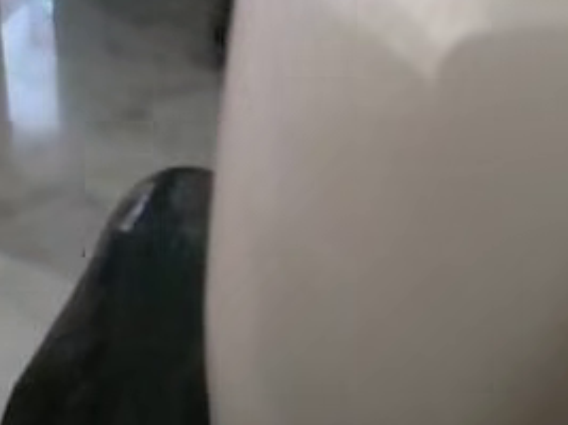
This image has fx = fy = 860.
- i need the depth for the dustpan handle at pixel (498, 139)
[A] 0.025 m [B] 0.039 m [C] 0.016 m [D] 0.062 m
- [D] 0.062 m
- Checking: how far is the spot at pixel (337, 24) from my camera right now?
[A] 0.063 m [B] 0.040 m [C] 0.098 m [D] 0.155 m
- [A] 0.063 m
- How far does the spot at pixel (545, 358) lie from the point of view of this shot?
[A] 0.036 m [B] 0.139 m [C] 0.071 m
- [C] 0.071 m
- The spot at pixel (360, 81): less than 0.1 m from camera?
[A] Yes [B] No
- [A] Yes
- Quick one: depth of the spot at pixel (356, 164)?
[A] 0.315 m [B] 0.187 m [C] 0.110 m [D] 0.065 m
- [D] 0.065 m
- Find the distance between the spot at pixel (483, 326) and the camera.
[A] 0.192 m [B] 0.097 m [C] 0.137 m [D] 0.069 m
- [D] 0.069 m
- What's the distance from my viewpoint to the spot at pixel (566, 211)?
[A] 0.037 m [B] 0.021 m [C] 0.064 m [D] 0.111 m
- [C] 0.064 m
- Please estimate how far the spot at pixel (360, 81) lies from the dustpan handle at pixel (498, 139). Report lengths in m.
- 0.011 m
